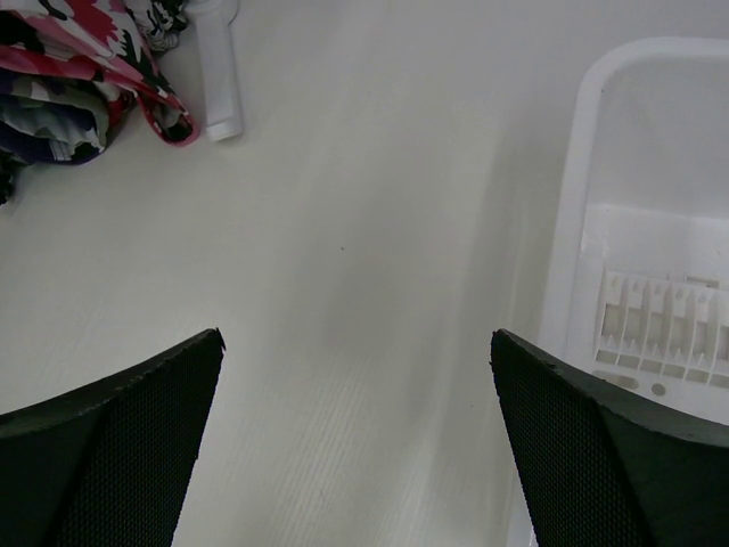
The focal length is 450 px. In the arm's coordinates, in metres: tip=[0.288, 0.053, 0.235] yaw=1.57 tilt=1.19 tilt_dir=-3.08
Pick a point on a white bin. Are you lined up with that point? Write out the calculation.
White bin: pixel (636, 307)
Spot straight below the gripper: (396, 387)
Error right in the image ~ 0.182 m
Error up in the image ~ 0.055 m
Image right, in the arm's axes = (cos(yaw), sin(yaw)) = (cos(1.57), sin(1.57)) = (0.001, 1.000)
Image up, in the arm's axes = (-sin(yaw), cos(yaw)) = (-1.000, 0.001)
Move = error right * image right + error up * image up = 0.182 * (0.001, 1.000) + 0.055 * (-1.000, 0.001) = (-0.055, 0.182) m
Target = tip + move = (0.288, 0.053) + (-0.055, 0.182) = (0.233, 0.235) m
Length of the move = sqrt((-0.055)**2 + 0.182**2) = 0.190 m
Lined up (within 0.02 m)? 0.190 >= 0.02, so no
